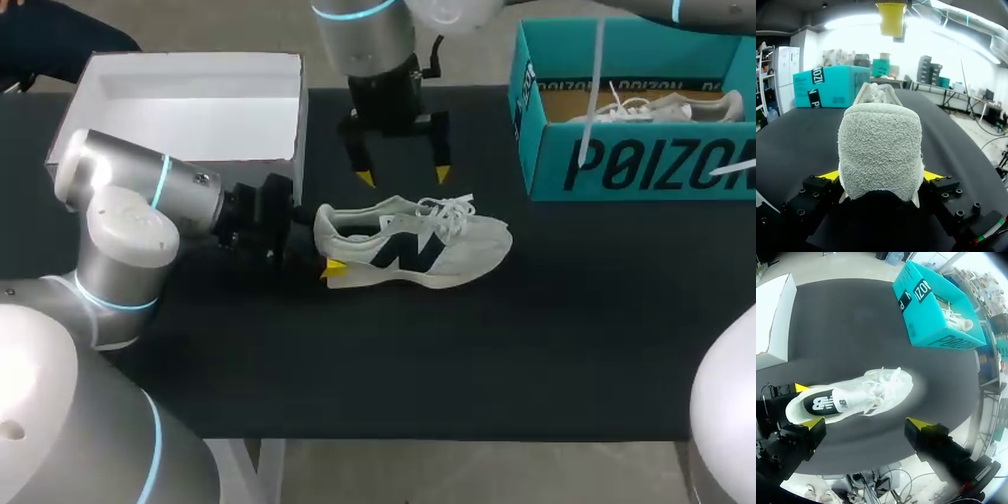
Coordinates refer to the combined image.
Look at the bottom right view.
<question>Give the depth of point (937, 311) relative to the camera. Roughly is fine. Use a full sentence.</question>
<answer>The camera is separated from point (937, 311) by 20cm.</answer>
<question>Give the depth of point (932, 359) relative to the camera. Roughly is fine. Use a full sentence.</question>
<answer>The camera is separated from point (932, 359) by 38cm.</answer>
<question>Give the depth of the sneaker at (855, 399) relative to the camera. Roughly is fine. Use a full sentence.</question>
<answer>The camera is separated from the sneaker at (855, 399) by 20cm.</answer>
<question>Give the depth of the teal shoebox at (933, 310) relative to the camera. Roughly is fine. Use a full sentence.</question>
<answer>The camera is separated from the teal shoebox at (933, 310) by 21cm.</answer>
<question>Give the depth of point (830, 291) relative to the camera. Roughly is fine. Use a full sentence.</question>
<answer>The camera is separated from point (830, 291) by 26cm.</answer>
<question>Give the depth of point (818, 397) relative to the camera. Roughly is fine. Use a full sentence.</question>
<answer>The camera is separated from point (818, 397) by 21cm.</answer>
